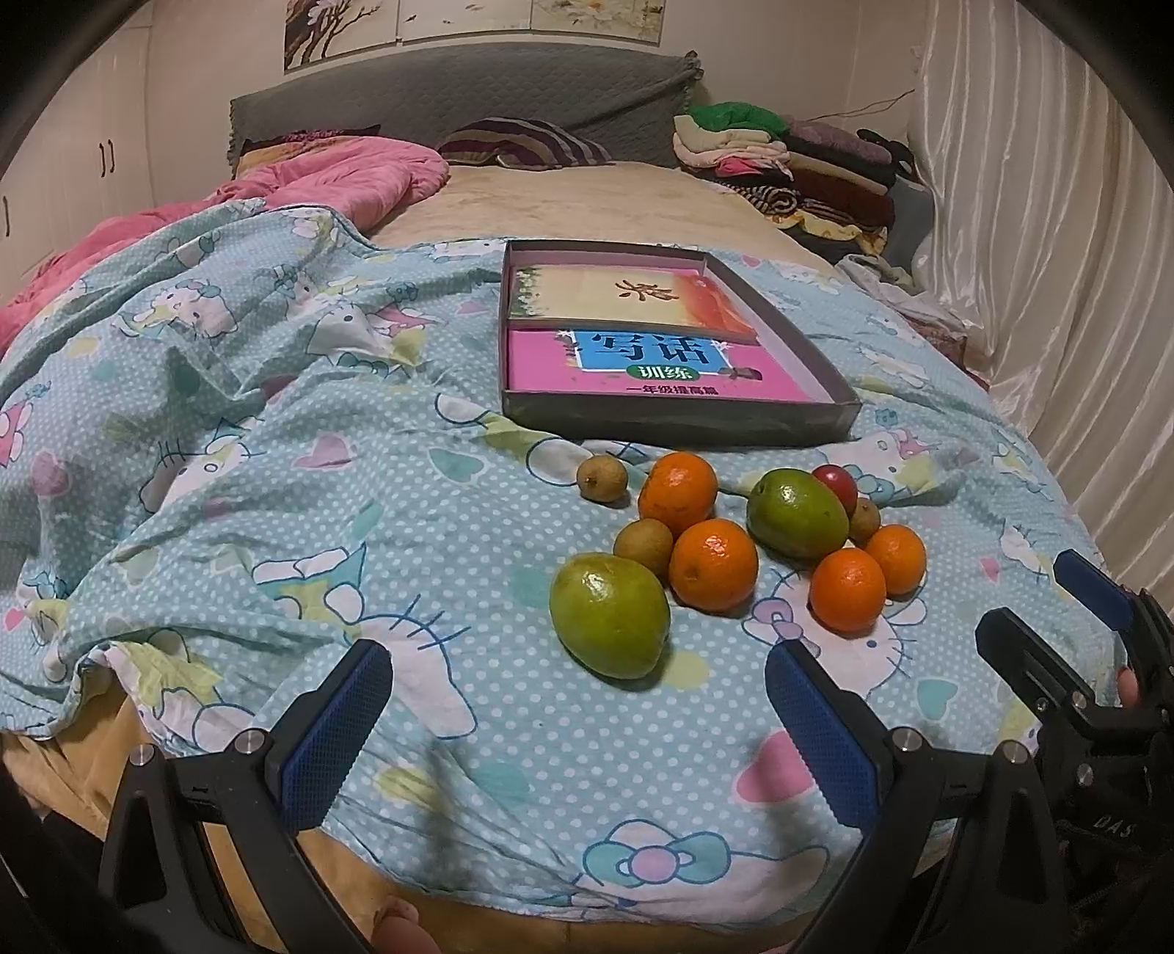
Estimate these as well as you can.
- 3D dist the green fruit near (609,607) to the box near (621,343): 9.2 inches
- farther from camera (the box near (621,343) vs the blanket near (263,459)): the box
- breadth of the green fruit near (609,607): 1.7 inches
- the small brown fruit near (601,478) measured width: 1.0 inches
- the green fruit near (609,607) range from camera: 5.9 inches
